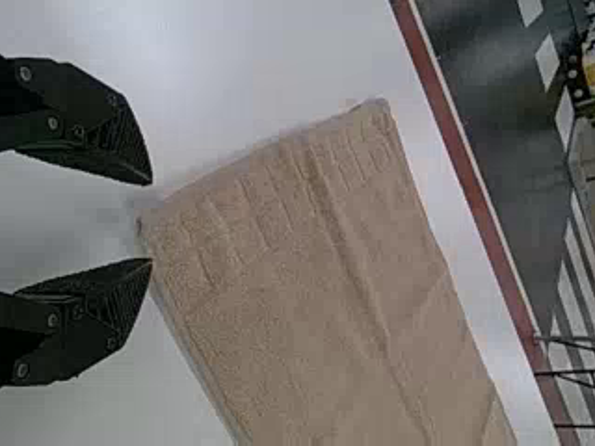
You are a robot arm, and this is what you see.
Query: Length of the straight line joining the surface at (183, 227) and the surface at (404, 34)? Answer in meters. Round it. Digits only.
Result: 2.68
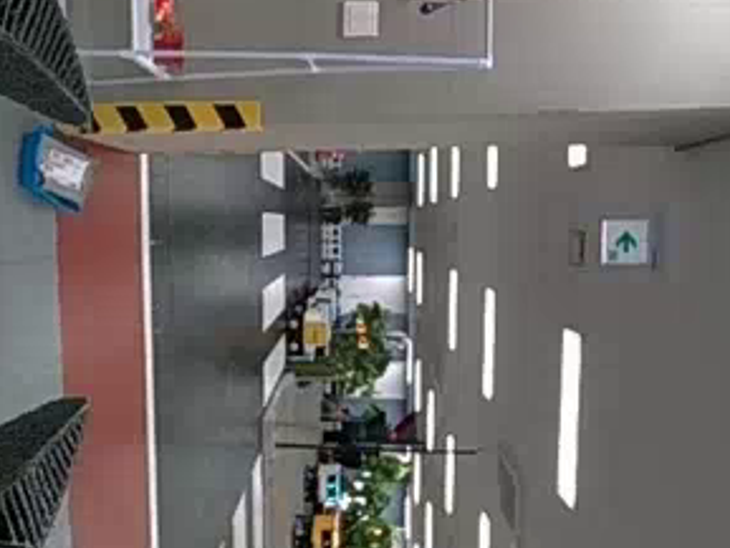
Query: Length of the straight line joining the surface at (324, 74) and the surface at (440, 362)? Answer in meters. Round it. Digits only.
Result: 8.50
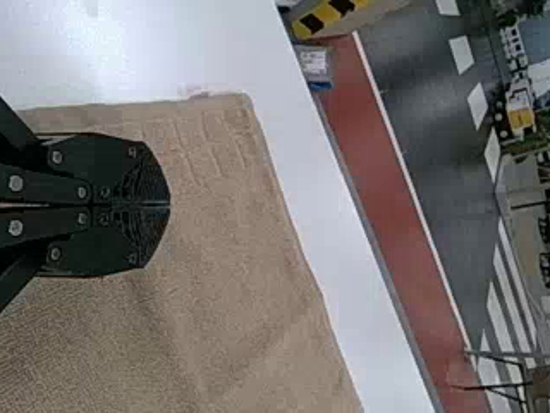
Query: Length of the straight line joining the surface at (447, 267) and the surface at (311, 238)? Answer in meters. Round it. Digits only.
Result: 3.31
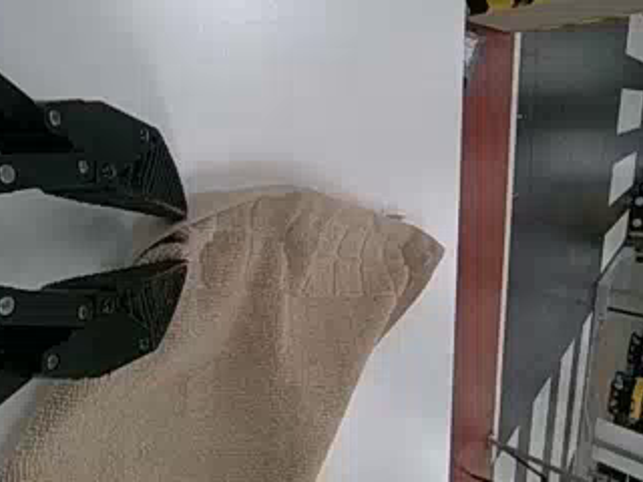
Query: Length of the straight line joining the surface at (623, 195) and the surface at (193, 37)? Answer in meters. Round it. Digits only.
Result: 7.83
